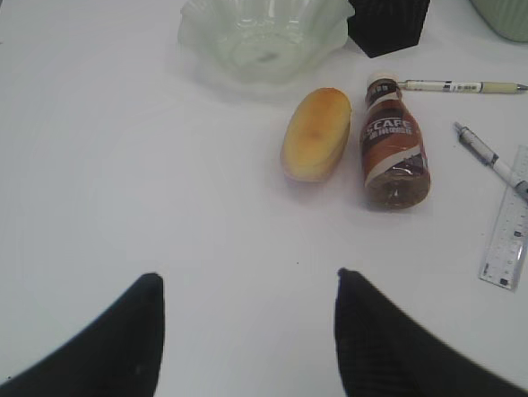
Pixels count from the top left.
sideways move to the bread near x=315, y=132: 6.4 centimetres right
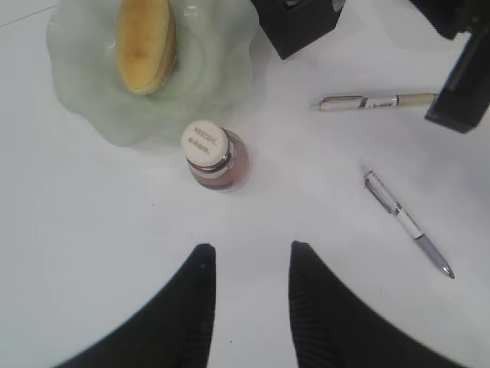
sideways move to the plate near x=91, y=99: 16.7 centimetres left
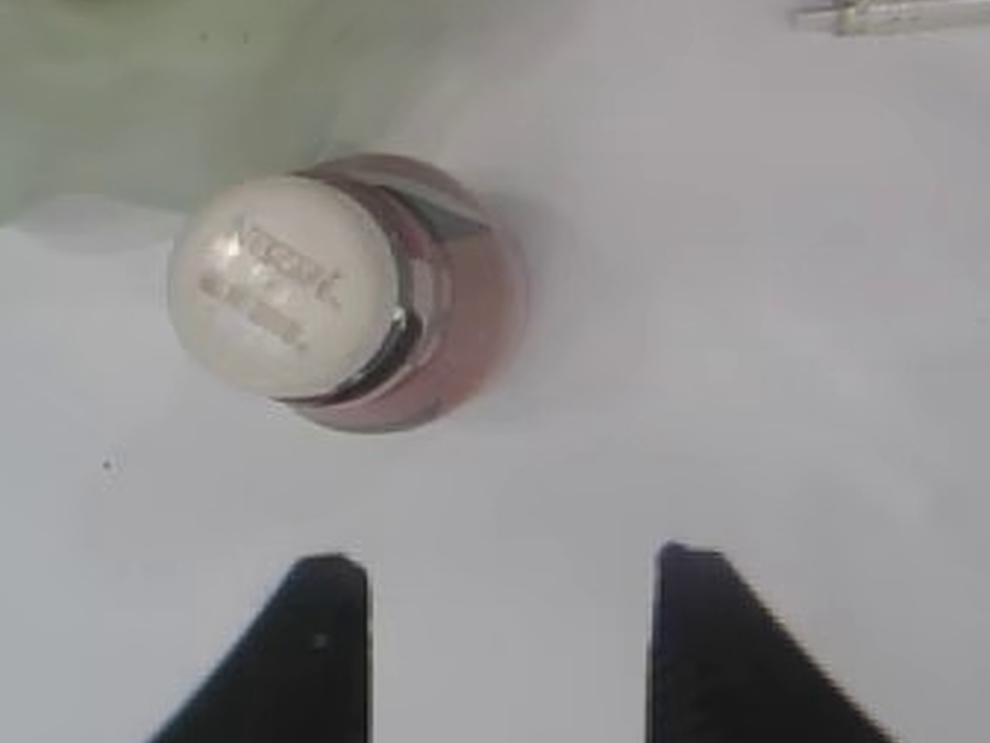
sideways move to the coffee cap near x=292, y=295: 2.9 centimetres left
